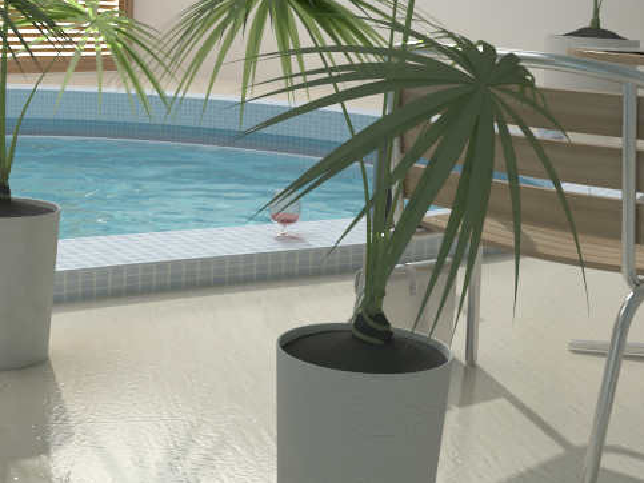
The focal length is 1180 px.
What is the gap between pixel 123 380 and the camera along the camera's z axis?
2445 millimetres

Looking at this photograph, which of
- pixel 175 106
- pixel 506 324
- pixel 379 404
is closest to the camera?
pixel 379 404

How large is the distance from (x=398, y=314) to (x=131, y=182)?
409 cm

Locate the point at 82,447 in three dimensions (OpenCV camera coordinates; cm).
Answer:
(-42, 36, 208)

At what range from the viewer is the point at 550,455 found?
7.19 ft

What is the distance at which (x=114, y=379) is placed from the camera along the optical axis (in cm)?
245

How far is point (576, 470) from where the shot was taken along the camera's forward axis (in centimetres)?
213

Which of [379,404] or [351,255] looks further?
[351,255]

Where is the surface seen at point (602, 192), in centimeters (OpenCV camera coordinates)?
(115, -20, 490)

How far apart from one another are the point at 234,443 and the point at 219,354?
1.75 feet

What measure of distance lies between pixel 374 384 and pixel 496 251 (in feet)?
8.11

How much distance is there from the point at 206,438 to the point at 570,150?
2.72 ft

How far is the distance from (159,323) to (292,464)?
1.31 m

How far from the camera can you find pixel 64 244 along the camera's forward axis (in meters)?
3.30

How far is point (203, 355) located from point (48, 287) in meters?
0.38

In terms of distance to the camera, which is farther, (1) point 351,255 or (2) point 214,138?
(2) point 214,138

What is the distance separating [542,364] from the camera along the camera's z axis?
2.74 meters

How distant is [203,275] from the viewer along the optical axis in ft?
10.7

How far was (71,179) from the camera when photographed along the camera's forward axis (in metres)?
6.48

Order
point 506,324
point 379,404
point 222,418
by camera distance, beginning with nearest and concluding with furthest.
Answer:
point 379,404, point 222,418, point 506,324

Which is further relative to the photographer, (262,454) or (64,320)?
(64,320)

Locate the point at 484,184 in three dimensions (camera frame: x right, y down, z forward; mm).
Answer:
(167, -58, 1215)

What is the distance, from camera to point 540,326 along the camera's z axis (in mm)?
3078
